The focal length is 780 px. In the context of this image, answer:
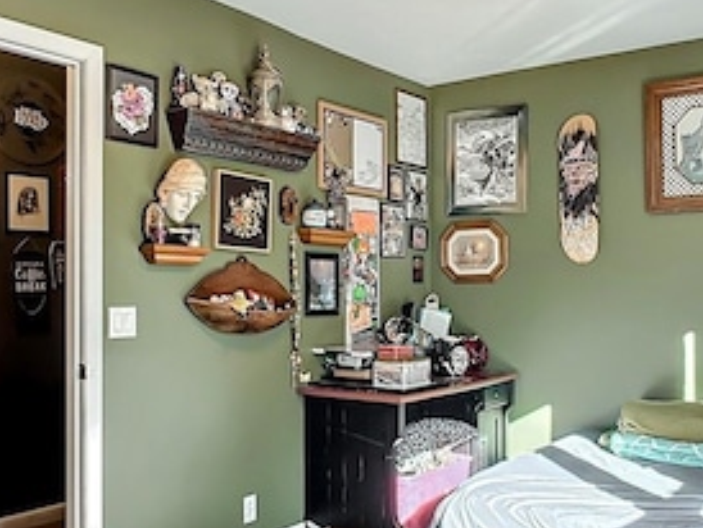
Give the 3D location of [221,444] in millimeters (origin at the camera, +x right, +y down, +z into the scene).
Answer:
(-549, 785, 3392)

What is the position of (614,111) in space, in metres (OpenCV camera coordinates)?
(1.38, -0.79, 4.00)

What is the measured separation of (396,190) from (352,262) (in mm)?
565

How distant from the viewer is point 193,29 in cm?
330

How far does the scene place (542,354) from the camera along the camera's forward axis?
4193mm

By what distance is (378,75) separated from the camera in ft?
14.2

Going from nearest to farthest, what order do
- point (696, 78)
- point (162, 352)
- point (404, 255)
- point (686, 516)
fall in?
point (686, 516) < point (162, 352) < point (696, 78) < point (404, 255)

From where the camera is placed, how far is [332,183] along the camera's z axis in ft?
12.9

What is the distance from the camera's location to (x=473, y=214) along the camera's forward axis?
449 centimetres

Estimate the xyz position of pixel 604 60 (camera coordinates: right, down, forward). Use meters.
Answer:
(1.34, -1.07, 4.03)

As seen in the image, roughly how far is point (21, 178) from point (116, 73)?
5.10 feet

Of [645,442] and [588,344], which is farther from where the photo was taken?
[588,344]

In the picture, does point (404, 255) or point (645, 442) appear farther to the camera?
point (404, 255)

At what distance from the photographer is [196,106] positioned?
3.18m

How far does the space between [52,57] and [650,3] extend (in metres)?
2.40

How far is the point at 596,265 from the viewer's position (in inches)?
159

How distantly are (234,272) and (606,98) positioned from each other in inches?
84.4

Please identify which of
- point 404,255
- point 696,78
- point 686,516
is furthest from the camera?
point 404,255

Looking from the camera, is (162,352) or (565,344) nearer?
(162,352)

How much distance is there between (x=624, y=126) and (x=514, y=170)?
65 centimetres

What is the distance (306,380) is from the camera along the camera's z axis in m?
3.81

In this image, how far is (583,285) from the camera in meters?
4.08

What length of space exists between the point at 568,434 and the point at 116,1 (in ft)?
9.74
